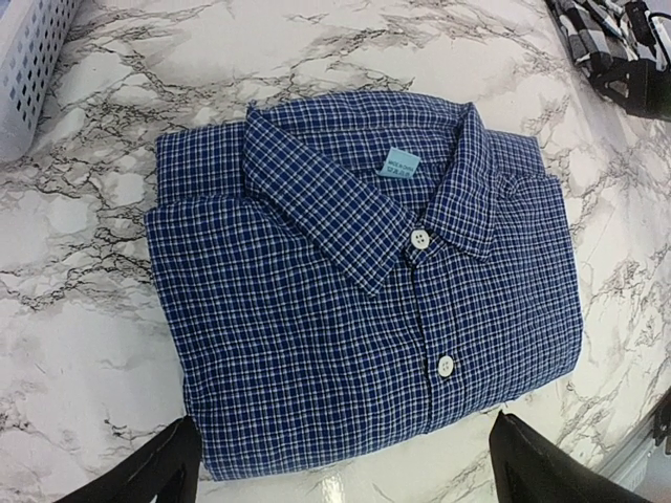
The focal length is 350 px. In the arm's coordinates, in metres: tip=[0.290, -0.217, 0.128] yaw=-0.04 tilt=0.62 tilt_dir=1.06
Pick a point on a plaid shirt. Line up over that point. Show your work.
Plaid shirt: at (337, 335)
Spot straight below the gripper: (291, 375)
Offset right in the picture ~ 0.022 m
Offset up in the picture ~ 0.023 m
Picture right, in the arm's axes = (cos(yaw), sin(yaw)) = (cos(-0.04), sin(-0.04)) = (0.999, -0.040)
Picture up, in the arm's axes = (-sin(yaw), cos(yaw)) = (0.040, 0.999)
Move = offset right * picture right + offset up * picture up = 0.022 * (0.999, -0.040) + 0.023 * (0.040, 0.999) = (0.023, 0.022) m
Goal = tip + move = (0.290, -0.217) + (0.023, 0.022) = (0.313, -0.195) m
Length of the move = sqrt(0.023**2 + 0.022**2) = 0.032 m
Lined up before the move (within 0.02 m)? 0.032 >= 0.02, so no
